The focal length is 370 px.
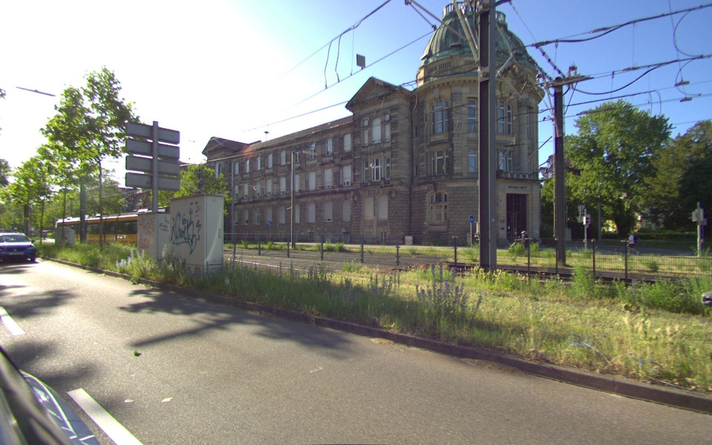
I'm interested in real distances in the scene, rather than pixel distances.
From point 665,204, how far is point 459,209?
30.9 m

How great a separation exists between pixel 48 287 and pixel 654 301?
13.3 meters

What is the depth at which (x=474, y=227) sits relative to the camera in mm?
38285

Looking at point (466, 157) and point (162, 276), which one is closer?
point (162, 276)

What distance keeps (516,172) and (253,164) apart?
4306 centimetres

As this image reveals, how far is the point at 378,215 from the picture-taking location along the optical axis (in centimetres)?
4421

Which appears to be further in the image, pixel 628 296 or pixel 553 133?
pixel 553 133

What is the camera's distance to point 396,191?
41854 millimetres

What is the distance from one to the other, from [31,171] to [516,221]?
4434 centimetres

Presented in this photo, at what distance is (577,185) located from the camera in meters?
64.4

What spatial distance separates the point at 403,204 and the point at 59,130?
31899mm

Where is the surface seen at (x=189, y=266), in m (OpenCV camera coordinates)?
(-4.05, 1.10, 9.32)

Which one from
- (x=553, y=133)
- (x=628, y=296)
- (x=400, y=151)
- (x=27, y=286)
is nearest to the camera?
(x=628, y=296)

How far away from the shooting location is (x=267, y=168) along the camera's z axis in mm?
61420

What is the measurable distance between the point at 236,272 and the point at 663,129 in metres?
71.3

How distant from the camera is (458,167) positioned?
3881 cm

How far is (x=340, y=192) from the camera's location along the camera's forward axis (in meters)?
49.3

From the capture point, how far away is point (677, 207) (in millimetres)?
44507

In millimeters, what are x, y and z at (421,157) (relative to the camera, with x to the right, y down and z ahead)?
(8032, -6986, 41684)

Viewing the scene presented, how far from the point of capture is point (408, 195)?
42.6m

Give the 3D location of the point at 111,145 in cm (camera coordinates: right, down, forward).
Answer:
(-1181, -361, 1825)

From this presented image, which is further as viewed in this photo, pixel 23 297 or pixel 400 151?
pixel 400 151

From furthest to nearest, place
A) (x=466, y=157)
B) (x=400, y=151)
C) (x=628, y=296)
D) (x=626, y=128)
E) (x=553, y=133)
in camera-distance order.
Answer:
(x=626, y=128) > (x=400, y=151) > (x=466, y=157) > (x=553, y=133) > (x=628, y=296)
